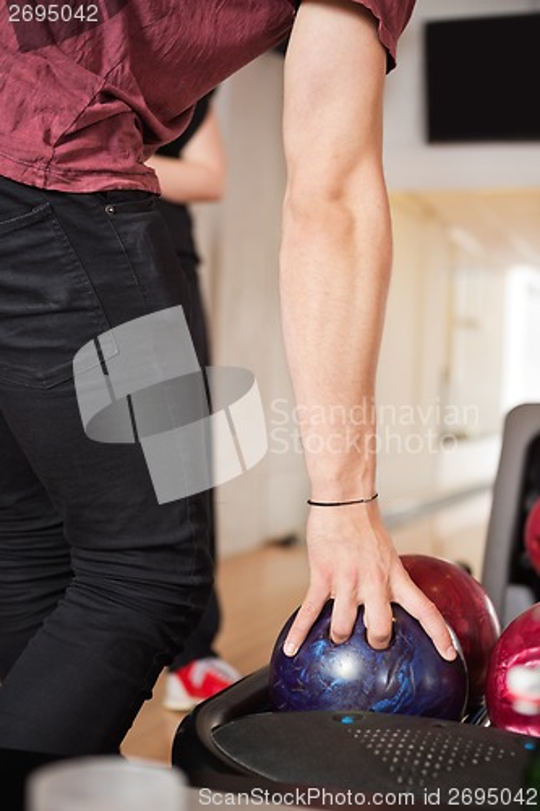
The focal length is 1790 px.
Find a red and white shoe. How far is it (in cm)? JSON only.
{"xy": [198, 683], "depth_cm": 315.5}
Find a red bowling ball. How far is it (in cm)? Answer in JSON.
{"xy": [459, 613], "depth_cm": 202.2}
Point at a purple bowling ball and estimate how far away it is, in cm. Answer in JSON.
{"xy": [368, 672], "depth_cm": 185.8}
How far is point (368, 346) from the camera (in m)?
1.854
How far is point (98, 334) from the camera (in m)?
1.759
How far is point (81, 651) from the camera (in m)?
1.781
